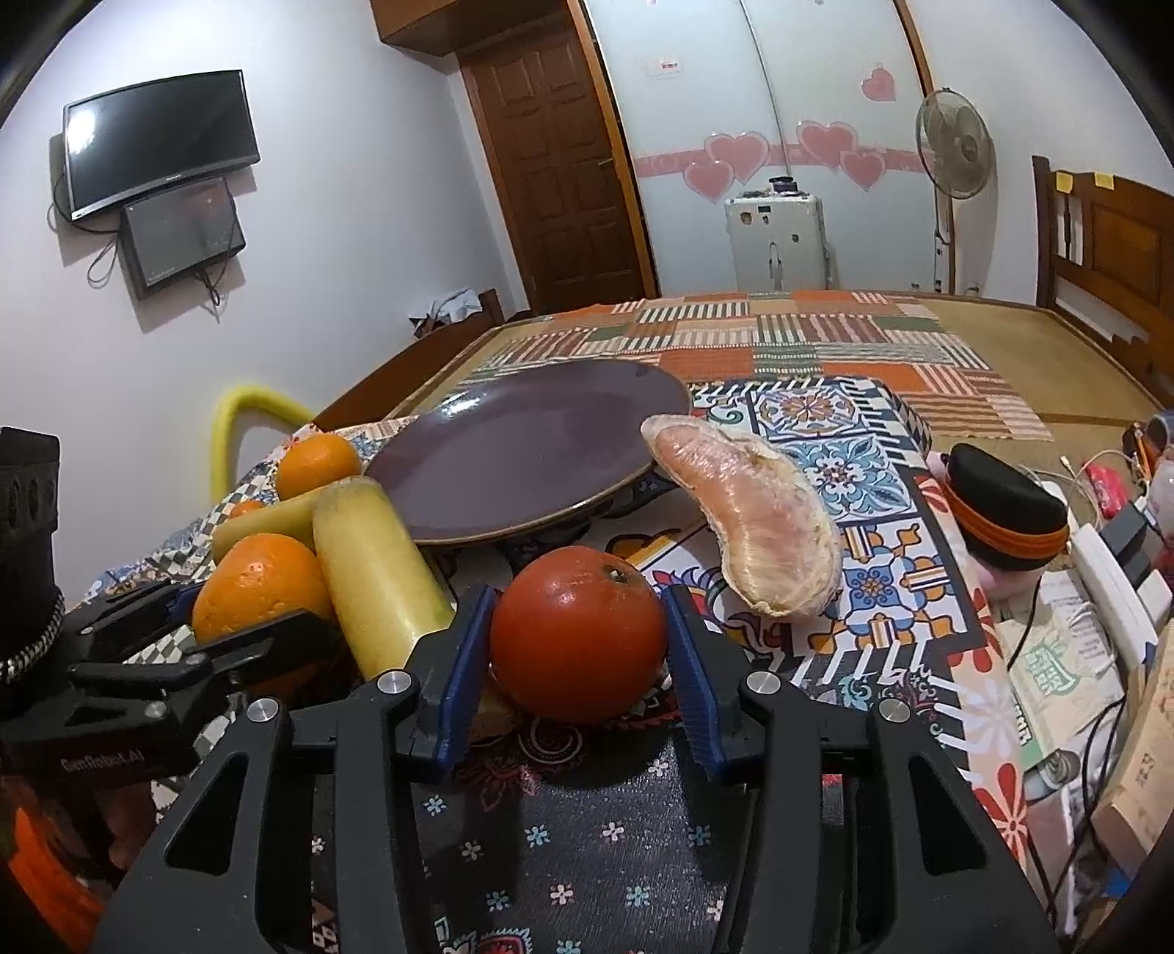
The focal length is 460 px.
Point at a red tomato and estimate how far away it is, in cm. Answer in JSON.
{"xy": [577, 630], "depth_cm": 9.8}
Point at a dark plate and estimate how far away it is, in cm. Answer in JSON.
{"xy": [519, 452], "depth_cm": 26.0}
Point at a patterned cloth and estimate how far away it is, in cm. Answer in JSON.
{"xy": [890, 339], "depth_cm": 71.9}
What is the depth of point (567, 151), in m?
2.116
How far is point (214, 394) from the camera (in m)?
1.018
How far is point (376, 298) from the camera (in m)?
1.671
